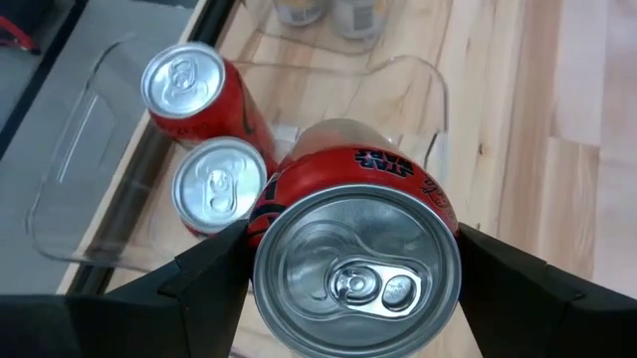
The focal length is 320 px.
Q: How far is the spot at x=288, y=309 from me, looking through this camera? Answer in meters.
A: 0.084
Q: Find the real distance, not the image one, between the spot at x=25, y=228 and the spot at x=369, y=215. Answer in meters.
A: 1.675
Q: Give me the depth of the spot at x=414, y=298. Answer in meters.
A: 0.083
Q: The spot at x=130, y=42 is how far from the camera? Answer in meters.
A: 1.484
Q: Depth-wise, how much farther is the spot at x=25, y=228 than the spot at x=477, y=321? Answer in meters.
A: 1.171
